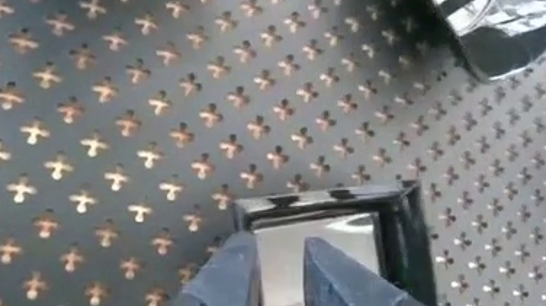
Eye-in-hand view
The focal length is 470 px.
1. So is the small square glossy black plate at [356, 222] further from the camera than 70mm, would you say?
Yes
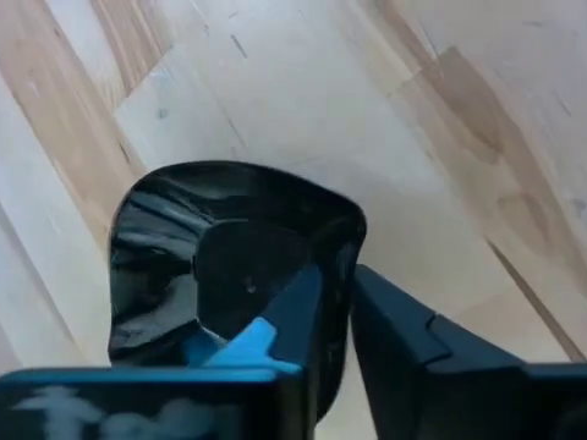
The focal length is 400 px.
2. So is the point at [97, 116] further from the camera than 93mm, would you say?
Yes
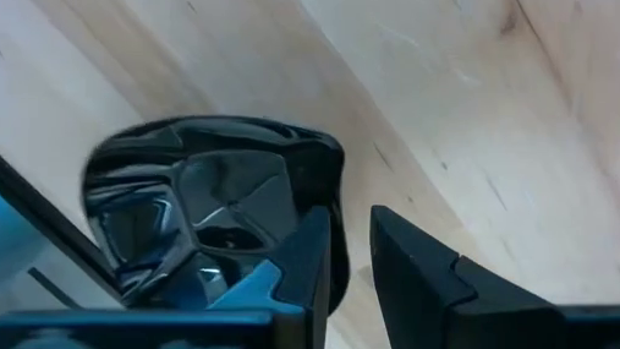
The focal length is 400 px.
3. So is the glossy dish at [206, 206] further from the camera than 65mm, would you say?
Yes
